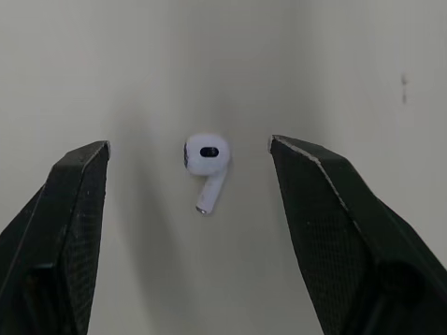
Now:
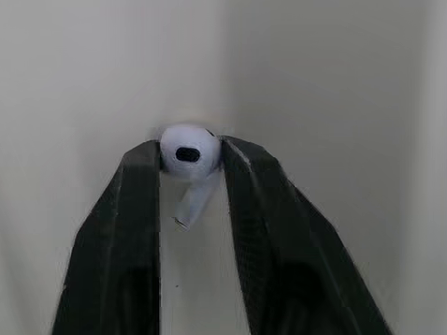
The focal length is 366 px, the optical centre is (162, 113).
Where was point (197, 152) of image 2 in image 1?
moved
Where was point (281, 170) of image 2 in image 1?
on the gripper
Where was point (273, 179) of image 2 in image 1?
on the gripper
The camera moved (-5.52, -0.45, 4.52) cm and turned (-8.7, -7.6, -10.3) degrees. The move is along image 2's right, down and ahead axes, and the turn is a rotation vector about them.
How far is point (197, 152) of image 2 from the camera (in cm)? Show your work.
Match in image 1: it moved, so can't triangulate
Depth by eye ~ 9.7 cm
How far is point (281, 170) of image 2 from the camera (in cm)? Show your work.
Match in image 1: it moves with the camera, so can't triangulate
Depth by eye ~ 7.5 cm
